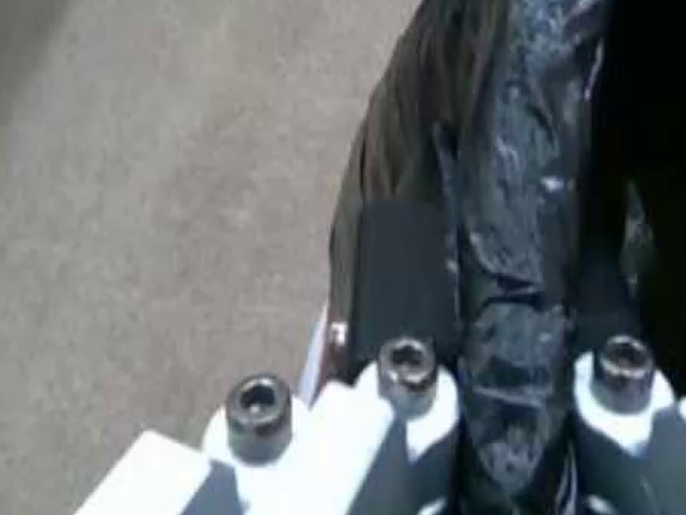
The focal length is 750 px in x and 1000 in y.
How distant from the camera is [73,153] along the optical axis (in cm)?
52.5

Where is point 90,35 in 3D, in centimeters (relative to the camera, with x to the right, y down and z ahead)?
(-18.9, -12.6, 56.7)

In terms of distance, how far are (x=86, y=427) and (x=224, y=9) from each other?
0.26 m

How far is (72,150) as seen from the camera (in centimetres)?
52.7

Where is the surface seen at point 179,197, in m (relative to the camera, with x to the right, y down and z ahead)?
(-0.110, -0.032, 0.513)

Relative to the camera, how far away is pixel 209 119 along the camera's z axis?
53.8 cm

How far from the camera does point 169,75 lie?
0.55m

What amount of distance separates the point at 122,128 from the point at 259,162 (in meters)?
0.10

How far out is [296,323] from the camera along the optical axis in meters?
0.48

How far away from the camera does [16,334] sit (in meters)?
0.47

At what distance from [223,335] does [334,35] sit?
0.20 m

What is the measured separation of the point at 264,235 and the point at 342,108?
0.10 metres

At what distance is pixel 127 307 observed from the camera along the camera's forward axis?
1.579ft

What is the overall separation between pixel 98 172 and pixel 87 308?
7.8cm

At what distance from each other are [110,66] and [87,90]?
0.02 m

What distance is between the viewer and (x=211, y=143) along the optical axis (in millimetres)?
530

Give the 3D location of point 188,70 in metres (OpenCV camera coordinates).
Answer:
(-0.113, -0.105, 0.555)

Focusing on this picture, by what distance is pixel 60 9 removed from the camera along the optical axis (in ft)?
1.88
